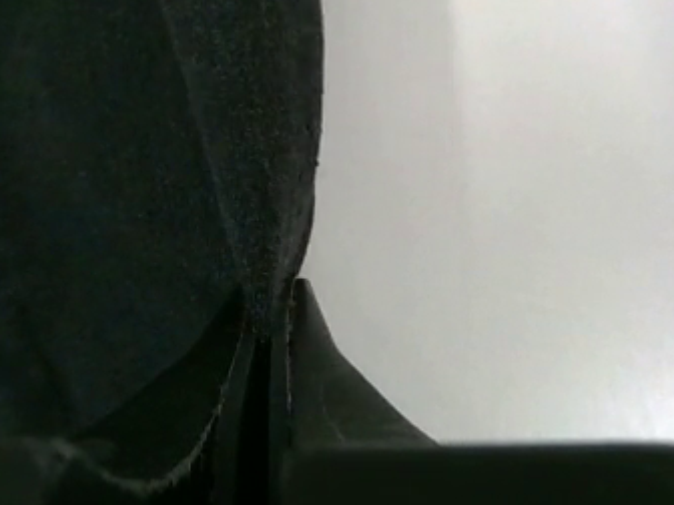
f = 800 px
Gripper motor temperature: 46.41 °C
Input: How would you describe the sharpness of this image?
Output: The image is rather soft and grainy, with little fine detail visible.
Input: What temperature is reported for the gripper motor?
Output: 46.41 °C
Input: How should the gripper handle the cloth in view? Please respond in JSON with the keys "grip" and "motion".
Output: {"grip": "Pinch a fold firmly enough to prevent slipping", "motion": "Lift slowly and smoothly to avoid snagging"}
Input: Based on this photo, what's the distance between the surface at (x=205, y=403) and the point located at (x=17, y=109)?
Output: 0.158 metres
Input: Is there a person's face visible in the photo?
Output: No, there is not.
